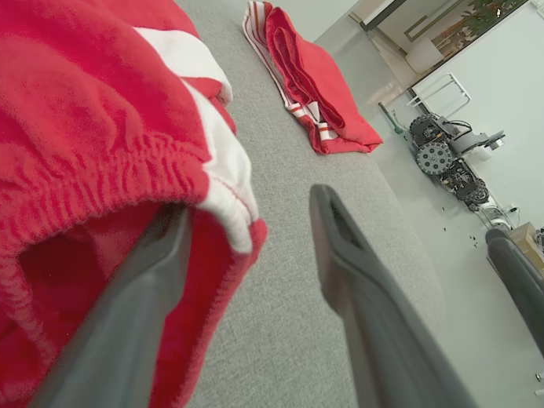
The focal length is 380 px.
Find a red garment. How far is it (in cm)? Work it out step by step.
Pixel: (319, 100)
Opposite edges: (261, 2), (350, 150)
Span in pixels = sqrt((350 - 261)^2 + (150 - 2)^2) = 173 px
True span ≈ 20.0 cm
Depth = focal length * true span / span in pixels = 380 * 20.0 / 173 = 43.9 cm
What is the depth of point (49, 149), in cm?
8.9
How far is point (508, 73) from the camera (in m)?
3.158
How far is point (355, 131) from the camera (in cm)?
46.5
